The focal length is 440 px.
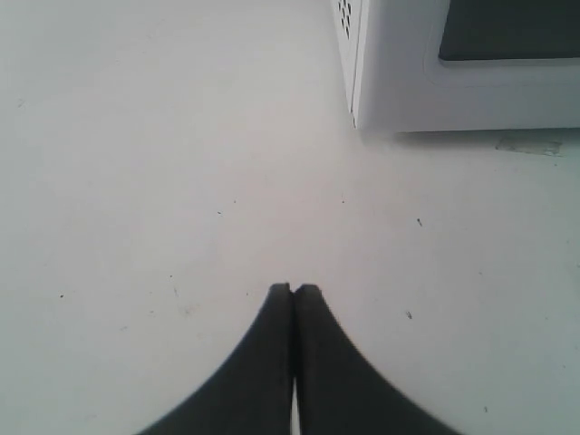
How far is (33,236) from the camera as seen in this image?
305mm

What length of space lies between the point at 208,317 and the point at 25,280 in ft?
0.39

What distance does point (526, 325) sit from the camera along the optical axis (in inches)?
9.76

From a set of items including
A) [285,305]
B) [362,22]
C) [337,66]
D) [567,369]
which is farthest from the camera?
[337,66]

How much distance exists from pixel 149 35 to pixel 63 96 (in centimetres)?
15.3

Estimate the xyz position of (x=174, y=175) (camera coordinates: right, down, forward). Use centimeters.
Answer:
(-9.0, -1.8, 35.4)

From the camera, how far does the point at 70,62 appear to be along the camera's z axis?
50.9cm

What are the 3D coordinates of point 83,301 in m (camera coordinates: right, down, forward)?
(-0.120, 0.061, 0.265)

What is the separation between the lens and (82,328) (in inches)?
9.90

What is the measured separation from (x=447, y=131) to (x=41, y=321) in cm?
33.4

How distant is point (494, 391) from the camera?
0.726 ft

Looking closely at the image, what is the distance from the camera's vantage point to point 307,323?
0.09 metres

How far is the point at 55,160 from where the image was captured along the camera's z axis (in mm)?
370

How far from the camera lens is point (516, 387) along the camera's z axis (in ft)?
0.73

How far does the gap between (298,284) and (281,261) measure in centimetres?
2.1

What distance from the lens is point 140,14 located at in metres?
0.61

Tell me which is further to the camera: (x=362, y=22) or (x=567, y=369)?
(x=362, y=22)

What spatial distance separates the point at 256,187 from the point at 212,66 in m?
0.21

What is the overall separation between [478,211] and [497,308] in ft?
0.27

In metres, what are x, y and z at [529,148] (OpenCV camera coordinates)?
(0.198, -0.040, 0.369)

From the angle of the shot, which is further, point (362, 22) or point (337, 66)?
point (337, 66)

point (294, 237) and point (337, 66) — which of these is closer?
point (294, 237)

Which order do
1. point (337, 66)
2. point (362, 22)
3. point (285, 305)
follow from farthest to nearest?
point (337, 66), point (362, 22), point (285, 305)
